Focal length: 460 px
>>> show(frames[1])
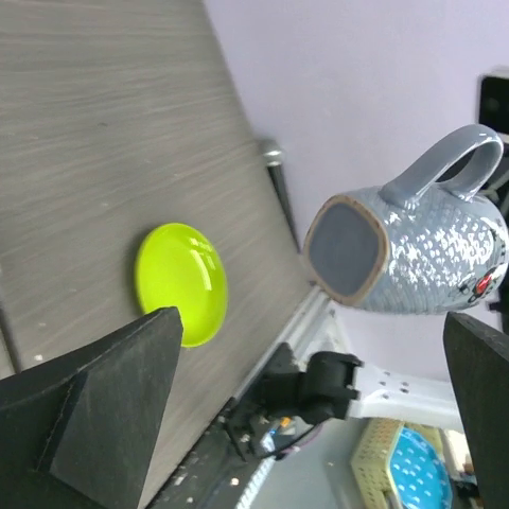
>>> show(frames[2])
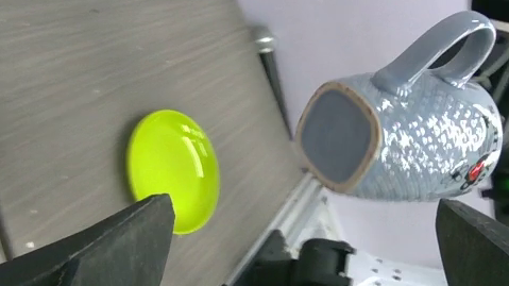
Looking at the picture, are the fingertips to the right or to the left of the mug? left
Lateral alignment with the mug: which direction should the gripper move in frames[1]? right
